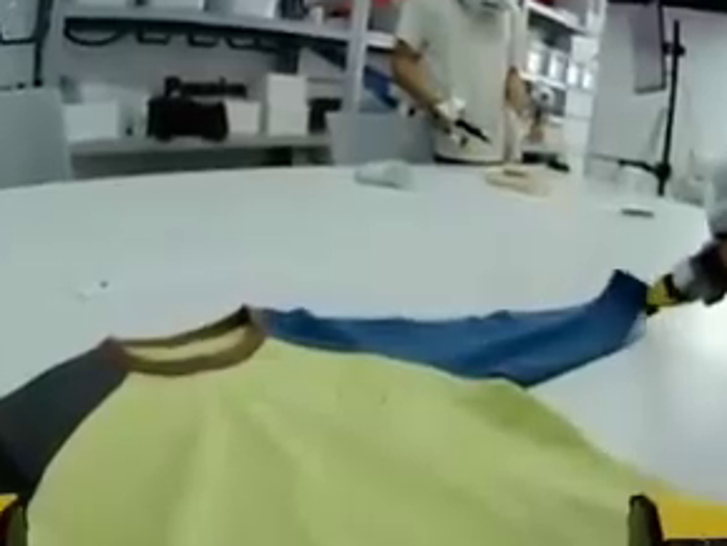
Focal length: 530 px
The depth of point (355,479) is 28 centimetres.
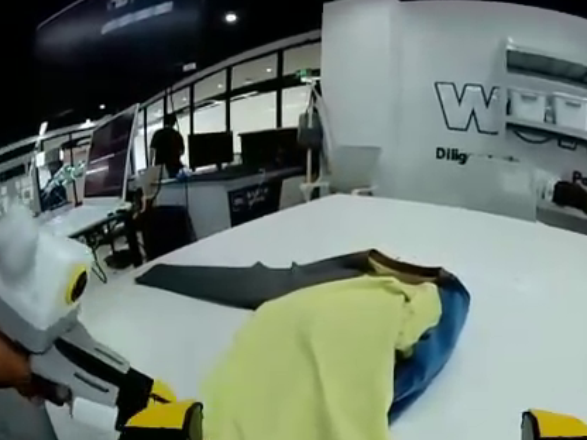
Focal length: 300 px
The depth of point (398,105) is 251 centimetres.
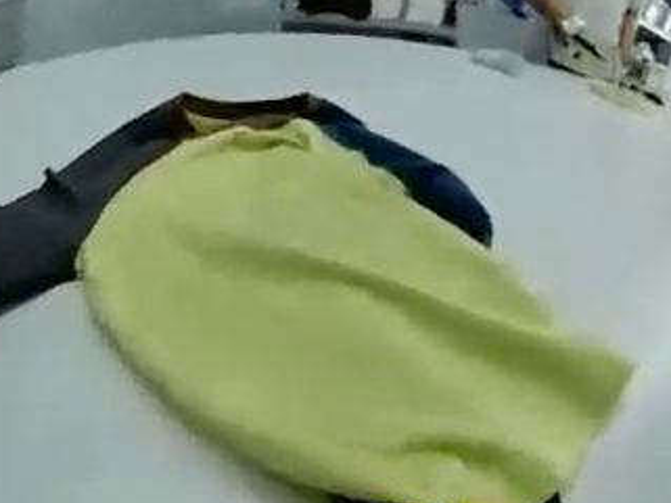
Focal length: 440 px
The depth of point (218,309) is 20 centimetres.
